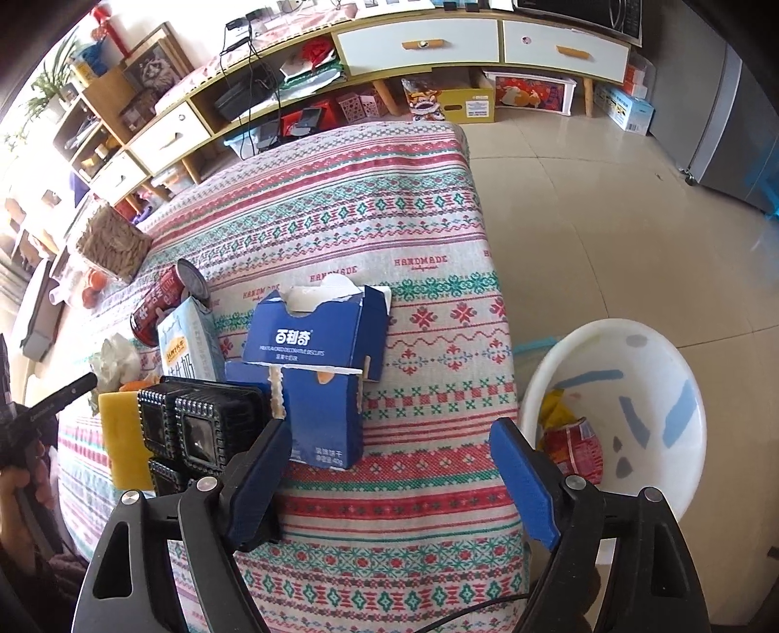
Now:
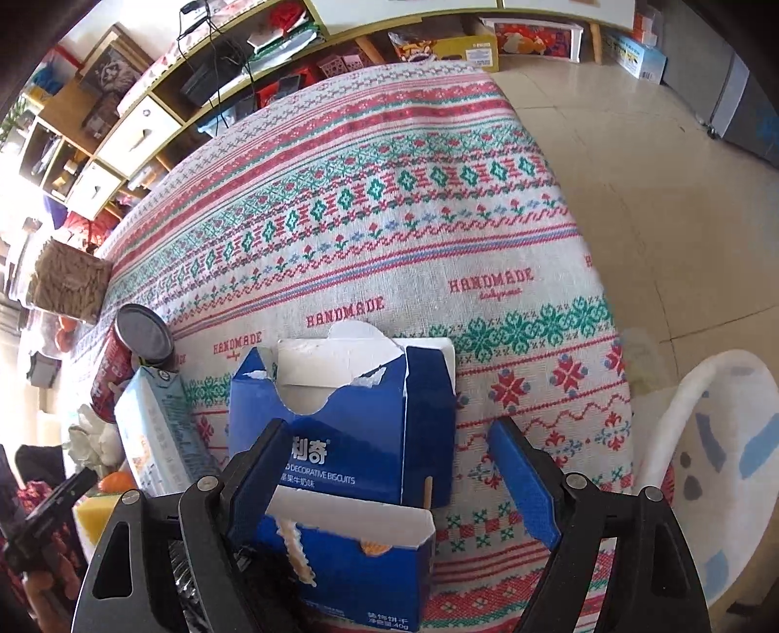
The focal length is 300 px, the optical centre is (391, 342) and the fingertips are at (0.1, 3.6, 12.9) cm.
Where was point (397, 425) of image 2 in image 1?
[354, 322]
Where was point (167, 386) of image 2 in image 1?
[205, 314]
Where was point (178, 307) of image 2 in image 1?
[218, 270]
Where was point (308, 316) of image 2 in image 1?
[311, 275]
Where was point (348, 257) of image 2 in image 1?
[340, 245]
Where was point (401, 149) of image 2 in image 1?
[381, 185]
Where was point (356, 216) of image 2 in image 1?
[348, 223]
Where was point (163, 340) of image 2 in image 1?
[203, 289]
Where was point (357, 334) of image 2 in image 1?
[338, 283]
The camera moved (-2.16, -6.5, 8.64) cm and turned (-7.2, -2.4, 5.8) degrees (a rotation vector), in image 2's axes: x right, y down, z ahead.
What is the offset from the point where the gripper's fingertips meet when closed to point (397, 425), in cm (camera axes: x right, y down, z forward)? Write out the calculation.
Same point in image 1: (354, 322)
Lens distortion: small
With the camera's turn undone = (354, 322) rotated by (7.2, 2.4, -5.8) degrees = (362, 287)
Parallax in y = 287 - 425 = -138 px
Pixels from centre = 287 - 342 = -55 px
Depth = (focal length * move down - pixels from centre * move ahead) / parallax = (300 * (-6.5) - (-55) * 8.64) / (-138) = (-1950 - (-475.2)) / (-138) = -1474.8 / (-138) = 10.7 cm
Right of the camera = (x - centre x) * depth / focal length = (397 - 391) * 10.7 / 300 = 0.2 cm
Down from the camera = (y - centre y) * depth / focal length = (425 - 342) * 10.7 / 300 = 3.0 cm
From the fingertips = (right, down, depth) - fingertips = (0.2, 3.0, 10.7) - (0.1, 3.6, 12.9) = (0.1, -0.6, -2.2) cm
Between the fingers? maybe
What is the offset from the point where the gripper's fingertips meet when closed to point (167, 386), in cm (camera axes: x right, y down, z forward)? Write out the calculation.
Same point in image 1: (205, 314)
Lens distortion: too large to triangulate
Depth by eye ~ 14.7 cm
Right of the camera ~ -14.0 cm
Down from the camera ~ 2.7 cm
From the fingertips = (right, down, depth) - fingertips = (-14.0, 2.7, 14.7) - (0.1, 3.6, 12.9) = (-14.1, -0.9, 1.8) cm
Between the fingers? no
